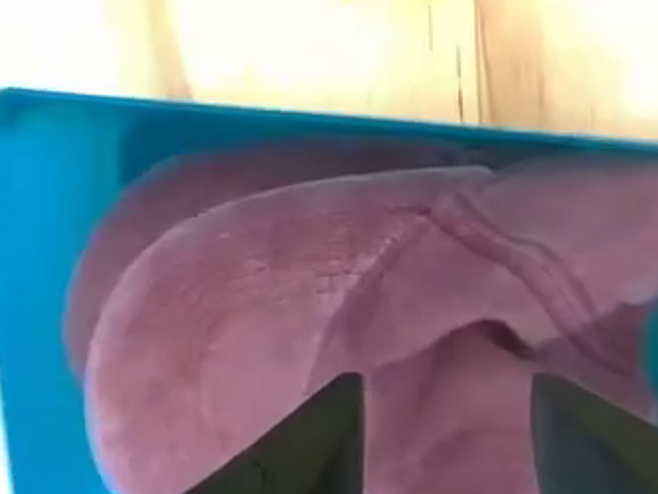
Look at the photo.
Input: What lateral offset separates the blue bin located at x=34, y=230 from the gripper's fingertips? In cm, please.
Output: 13.8 centimetres left.
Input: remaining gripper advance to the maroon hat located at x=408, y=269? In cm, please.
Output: Around 8.9 centimetres to go.
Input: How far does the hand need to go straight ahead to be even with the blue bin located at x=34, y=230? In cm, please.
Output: Roughly 12.4 centimetres.
